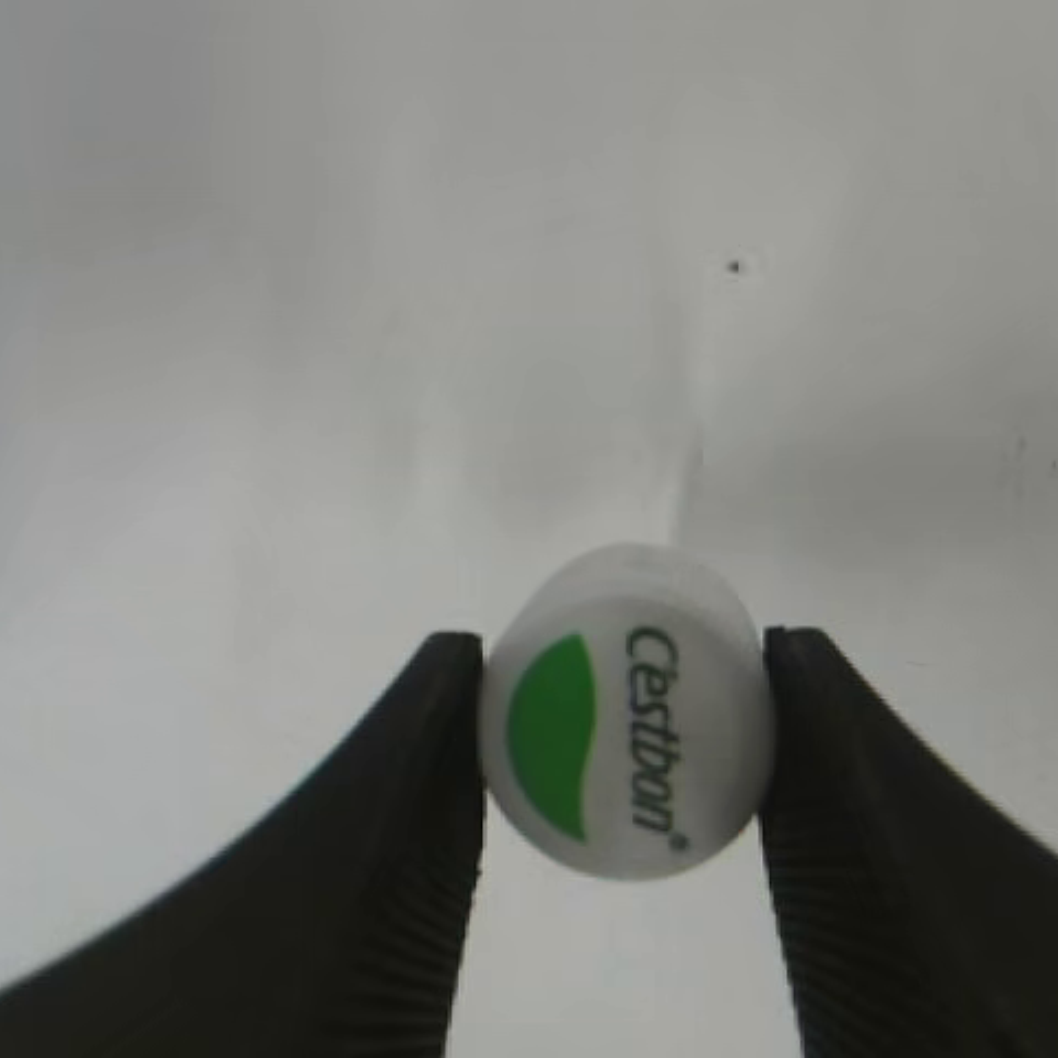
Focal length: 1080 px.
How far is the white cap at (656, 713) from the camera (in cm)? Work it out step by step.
Physical size ≈ 2.8 cm
Edge pixels: (479, 713), (772, 713)
Apparent size = 772 - 479 = 293 px
Distance from the camera = focal length × physical size / apparent size = 1080 × 2.8 / 293 = 10.3 cm
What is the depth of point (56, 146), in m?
0.140
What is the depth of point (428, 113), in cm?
13.7
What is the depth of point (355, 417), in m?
0.145
